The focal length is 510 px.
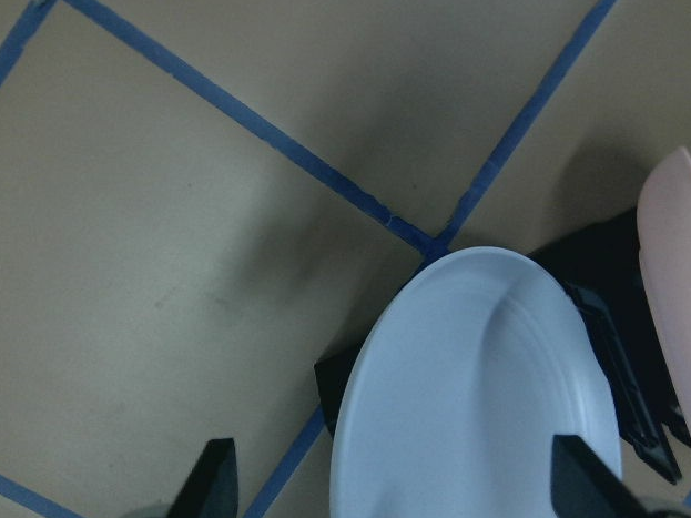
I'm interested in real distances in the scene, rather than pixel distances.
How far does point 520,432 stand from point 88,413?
9.08 inches

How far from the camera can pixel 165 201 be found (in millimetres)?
268

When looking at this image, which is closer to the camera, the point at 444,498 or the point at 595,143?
the point at 444,498

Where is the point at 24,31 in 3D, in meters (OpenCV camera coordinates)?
(-0.155, -0.110, 0.250)

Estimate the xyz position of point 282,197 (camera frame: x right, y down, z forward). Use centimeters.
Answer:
(-3.4, -3.3, 27.5)

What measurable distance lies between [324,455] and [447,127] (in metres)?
0.198

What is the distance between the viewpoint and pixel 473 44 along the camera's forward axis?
10.98 inches

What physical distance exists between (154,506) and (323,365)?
0.118m

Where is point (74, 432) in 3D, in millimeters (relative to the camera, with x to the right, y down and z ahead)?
(-145, 93, 275)

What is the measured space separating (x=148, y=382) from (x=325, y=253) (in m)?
0.118

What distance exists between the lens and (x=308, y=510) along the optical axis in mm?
298

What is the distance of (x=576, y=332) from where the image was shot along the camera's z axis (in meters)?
0.262

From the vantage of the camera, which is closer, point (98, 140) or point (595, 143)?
point (98, 140)

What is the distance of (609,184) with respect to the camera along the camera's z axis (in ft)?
0.980

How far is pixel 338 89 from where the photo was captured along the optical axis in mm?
273

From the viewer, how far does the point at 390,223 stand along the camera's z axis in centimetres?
28.5

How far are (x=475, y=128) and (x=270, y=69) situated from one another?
11.5 cm

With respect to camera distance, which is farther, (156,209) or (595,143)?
(595,143)

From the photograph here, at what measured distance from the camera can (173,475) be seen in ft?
0.936

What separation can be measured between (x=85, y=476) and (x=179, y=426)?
0.185 feet

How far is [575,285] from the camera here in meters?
0.253
